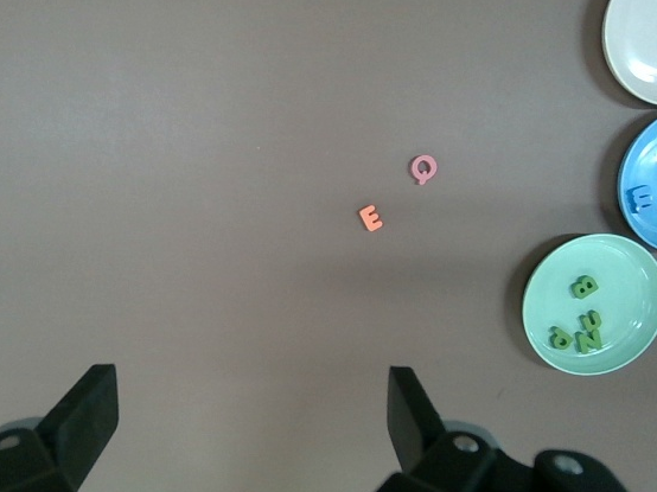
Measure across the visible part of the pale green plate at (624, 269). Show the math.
Actual span ≈ 19.6 cm
Edge pixels: (589, 235), (589, 374)
Apparent span = 374 - 235 = 139 px
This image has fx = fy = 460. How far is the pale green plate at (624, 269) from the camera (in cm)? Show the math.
Distance from the camera = focal length * actual span / apparent span = 460 * 19.6 / 139 = 64.9 cm
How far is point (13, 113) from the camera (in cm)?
58.5
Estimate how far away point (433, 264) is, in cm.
63.0
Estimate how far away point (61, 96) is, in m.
0.584
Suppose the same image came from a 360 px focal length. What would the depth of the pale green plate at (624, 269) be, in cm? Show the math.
Distance from the camera = focal length * actual span / apparent span = 360 * 19.6 / 139 = 50.8 cm
